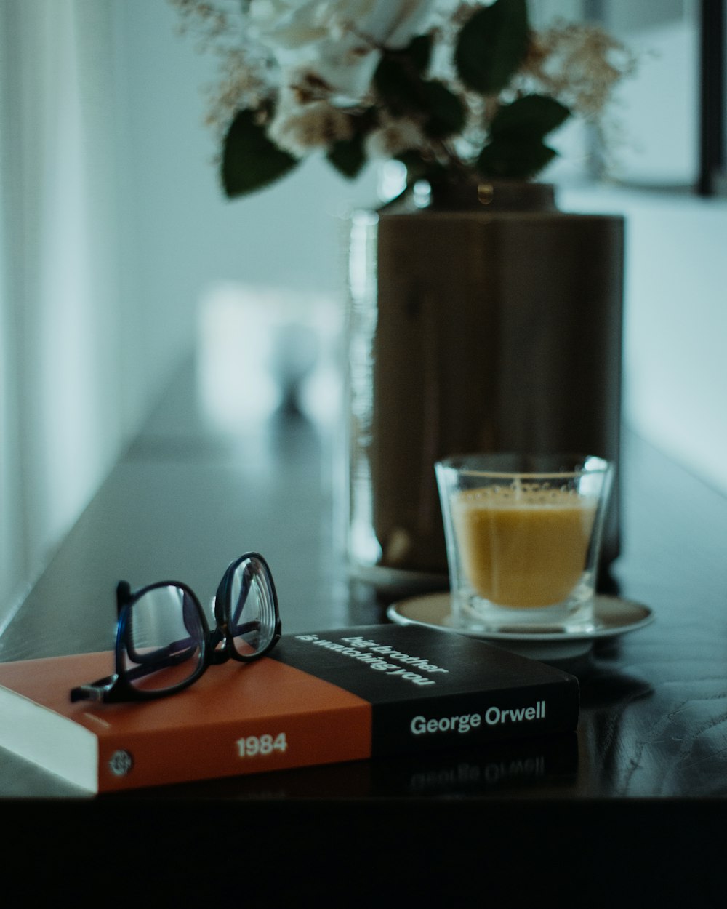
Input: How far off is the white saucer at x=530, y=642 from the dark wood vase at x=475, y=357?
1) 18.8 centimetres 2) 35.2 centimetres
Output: 1
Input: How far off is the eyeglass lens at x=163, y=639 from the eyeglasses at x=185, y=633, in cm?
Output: 1.2 centimetres
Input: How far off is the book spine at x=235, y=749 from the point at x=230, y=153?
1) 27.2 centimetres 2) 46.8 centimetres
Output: 2
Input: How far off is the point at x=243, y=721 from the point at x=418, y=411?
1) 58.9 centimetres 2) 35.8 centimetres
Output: 2
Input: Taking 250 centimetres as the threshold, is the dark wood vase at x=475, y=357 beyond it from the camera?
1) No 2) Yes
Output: 1
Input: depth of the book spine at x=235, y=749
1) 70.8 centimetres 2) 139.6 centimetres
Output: 1
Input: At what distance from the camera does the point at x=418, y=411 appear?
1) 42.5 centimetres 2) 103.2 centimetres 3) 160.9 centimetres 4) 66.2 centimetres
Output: 2
